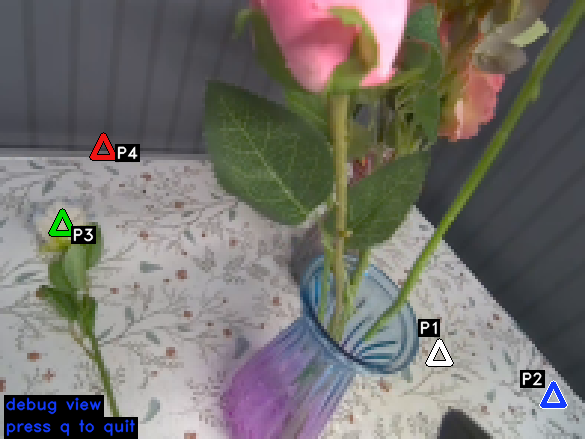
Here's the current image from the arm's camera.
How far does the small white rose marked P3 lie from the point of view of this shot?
43.3 cm
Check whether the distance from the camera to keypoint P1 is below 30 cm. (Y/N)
N
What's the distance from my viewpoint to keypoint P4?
64.2 cm
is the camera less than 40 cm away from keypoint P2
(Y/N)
N
